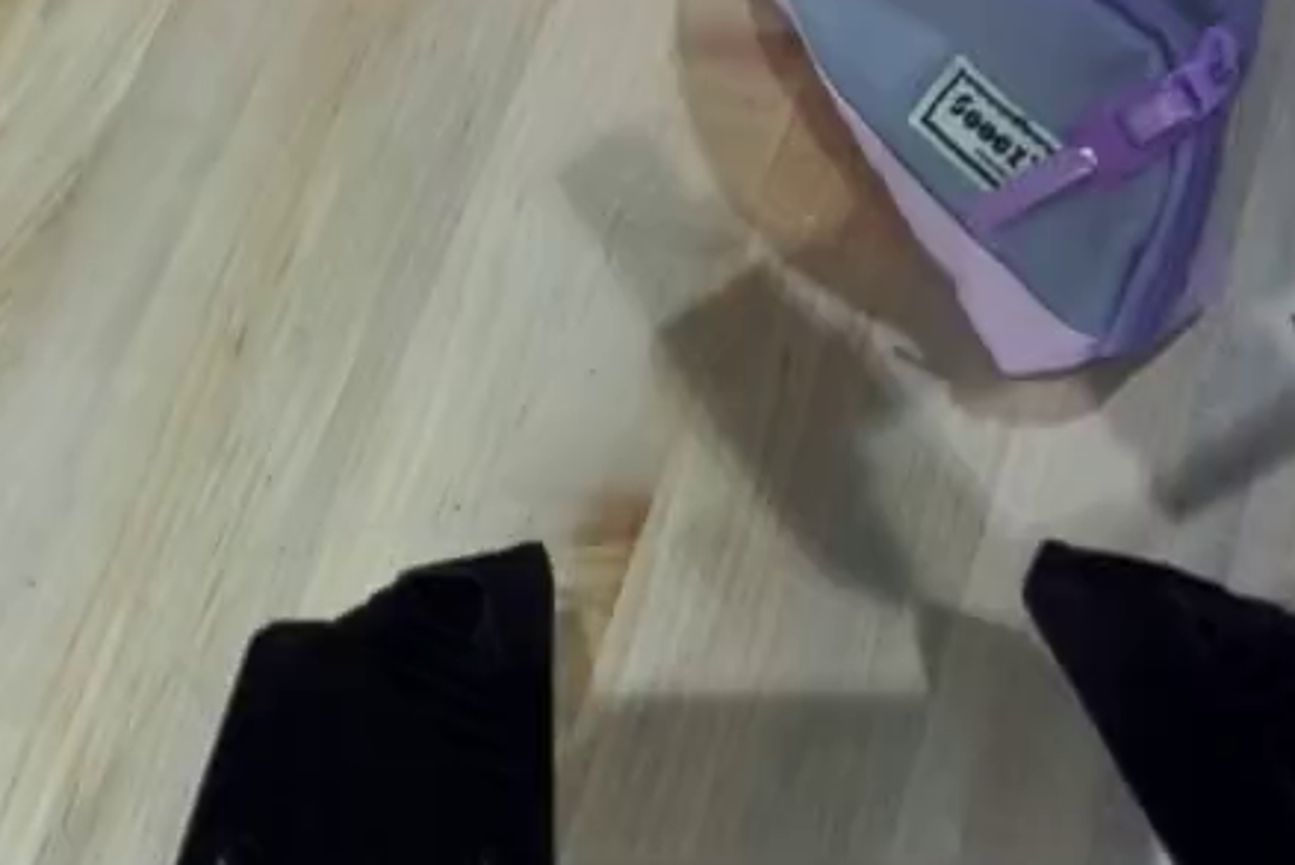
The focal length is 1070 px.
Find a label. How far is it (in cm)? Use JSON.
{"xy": [977, 128], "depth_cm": 27.8}
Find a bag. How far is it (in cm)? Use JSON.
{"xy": [1030, 75], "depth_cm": 26.3}
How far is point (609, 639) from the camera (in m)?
0.312
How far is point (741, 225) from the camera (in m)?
0.339
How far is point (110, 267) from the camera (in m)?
0.367
